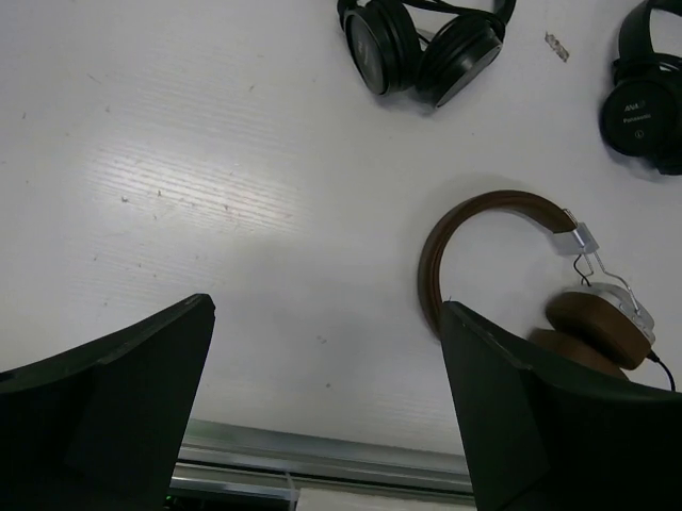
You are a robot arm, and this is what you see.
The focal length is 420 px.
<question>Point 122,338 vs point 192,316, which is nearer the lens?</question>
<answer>Point 122,338.</answer>
